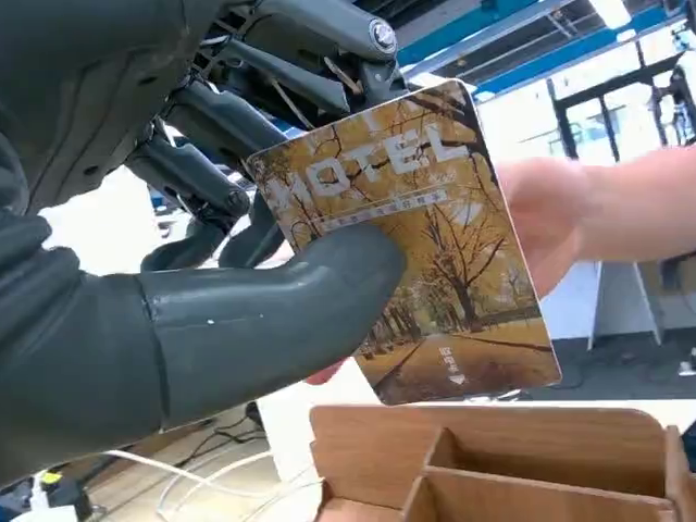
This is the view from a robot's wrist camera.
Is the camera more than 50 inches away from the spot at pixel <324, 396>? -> No
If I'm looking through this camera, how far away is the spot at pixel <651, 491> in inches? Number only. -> 6.8
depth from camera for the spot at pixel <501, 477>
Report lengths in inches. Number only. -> 7.1
